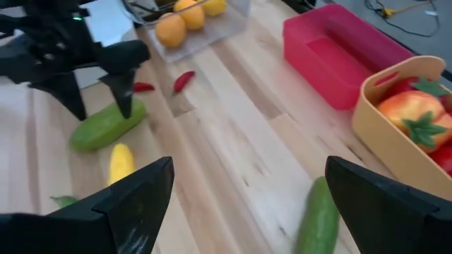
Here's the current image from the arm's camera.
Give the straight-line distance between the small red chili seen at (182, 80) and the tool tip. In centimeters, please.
34.3 cm.
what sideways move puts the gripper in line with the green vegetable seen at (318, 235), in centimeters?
Right by 8.5 cm.
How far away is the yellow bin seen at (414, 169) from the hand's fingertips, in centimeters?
26.8 cm.
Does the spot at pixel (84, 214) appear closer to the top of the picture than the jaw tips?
No.
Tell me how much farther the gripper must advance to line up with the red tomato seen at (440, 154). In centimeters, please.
14.7 cm.
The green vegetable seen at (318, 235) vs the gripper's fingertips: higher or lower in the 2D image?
Lower.
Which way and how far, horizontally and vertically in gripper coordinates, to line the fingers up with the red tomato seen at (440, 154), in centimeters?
Right by 24.1 cm and down by 6.7 cm.
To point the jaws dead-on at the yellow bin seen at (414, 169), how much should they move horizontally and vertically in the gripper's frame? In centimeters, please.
Right by 21.1 cm and down by 8.5 cm.
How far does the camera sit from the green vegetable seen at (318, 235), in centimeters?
24.5 cm.
